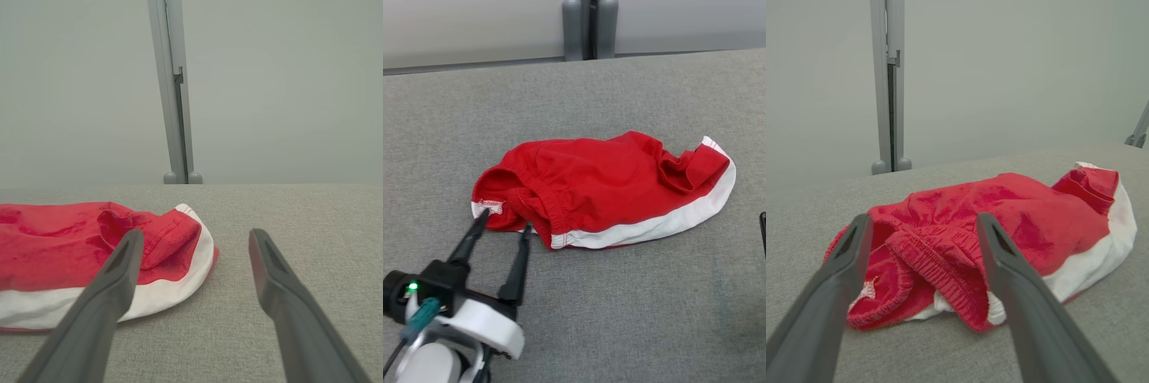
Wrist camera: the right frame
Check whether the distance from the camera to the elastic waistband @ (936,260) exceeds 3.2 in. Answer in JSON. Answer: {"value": true}
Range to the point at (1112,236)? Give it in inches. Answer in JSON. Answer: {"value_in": 9.6}
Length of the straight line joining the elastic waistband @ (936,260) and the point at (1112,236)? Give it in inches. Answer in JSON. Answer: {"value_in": 6.8}
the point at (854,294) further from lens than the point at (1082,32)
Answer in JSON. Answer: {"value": false}
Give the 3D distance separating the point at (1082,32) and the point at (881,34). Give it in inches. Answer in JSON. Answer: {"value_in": 23.3}
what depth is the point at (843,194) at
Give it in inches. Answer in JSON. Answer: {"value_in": 13.0}
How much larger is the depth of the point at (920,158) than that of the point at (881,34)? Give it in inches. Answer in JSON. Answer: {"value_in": 8.0}
